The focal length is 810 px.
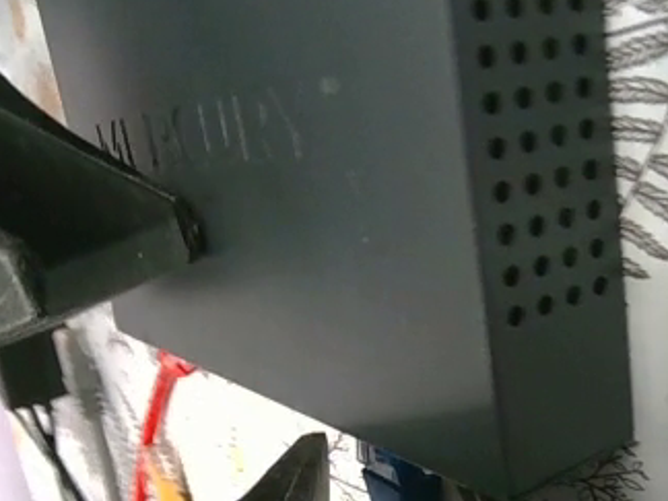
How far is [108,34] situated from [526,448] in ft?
0.41

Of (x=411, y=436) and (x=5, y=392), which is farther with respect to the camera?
(x=5, y=392)

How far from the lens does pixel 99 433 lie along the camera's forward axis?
409mm

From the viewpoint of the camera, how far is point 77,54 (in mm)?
199

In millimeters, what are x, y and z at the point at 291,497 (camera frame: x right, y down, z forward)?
(-6, 33, 107)

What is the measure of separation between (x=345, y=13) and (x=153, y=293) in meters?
0.11

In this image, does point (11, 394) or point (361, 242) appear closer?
point (361, 242)

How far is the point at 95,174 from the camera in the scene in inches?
6.59

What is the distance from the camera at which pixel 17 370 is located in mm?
397

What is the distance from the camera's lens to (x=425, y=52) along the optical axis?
3.65 inches

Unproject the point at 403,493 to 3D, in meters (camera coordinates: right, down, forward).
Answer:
(0.012, 0.043, 0.139)

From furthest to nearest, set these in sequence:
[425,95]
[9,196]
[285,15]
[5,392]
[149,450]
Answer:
[5,392]
[149,450]
[9,196]
[285,15]
[425,95]

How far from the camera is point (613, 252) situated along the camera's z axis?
4.09 inches

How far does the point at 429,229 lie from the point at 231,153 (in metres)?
0.05

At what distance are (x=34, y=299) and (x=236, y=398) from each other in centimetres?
11.5

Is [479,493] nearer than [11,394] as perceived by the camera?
Yes

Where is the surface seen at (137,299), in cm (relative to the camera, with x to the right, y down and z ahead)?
(-4.9, 1.3, 20.9)

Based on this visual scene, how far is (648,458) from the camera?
4.26 inches

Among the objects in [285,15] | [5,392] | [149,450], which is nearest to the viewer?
[285,15]

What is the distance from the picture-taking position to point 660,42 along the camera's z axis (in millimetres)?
95

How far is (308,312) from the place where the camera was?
0.427ft

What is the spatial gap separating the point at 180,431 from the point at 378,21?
225mm
